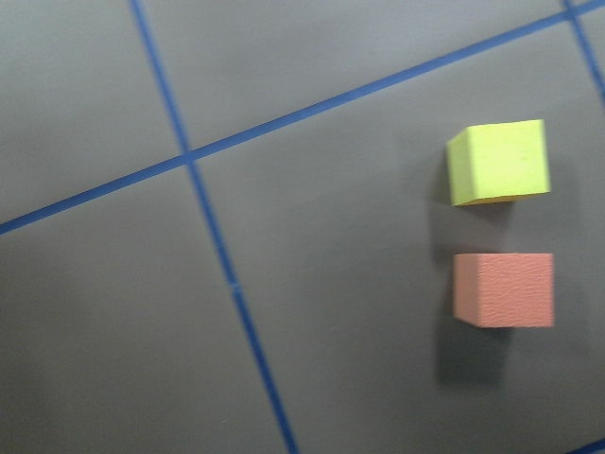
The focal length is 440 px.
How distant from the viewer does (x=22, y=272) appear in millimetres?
429

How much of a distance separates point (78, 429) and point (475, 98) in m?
0.500

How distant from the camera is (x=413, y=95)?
0.430 meters

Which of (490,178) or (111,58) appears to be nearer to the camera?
(490,178)

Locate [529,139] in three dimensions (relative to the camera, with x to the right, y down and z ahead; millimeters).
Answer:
(190, -75, 368)

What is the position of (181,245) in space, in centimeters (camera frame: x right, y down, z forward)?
(-11.9, 1.5, 42.8)

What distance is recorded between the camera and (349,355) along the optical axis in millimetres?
419

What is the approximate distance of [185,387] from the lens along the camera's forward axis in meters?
0.421

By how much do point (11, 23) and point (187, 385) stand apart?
404 millimetres

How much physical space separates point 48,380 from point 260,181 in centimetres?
28.1

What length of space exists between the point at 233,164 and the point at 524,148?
26.0 cm

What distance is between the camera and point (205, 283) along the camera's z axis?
425 mm

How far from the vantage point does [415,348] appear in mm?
418

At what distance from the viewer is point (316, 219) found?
0.426 metres

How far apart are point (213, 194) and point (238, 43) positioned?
152 mm

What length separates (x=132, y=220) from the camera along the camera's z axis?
1.410 ft

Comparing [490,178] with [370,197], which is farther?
[370,197]

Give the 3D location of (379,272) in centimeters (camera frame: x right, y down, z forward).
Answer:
(7.4, 4.2, 42.2)

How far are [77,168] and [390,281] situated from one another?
1.068 feet

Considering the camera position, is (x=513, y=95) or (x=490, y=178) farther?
(x=513, y=95)

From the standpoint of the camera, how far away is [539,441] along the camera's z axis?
0.411 meters
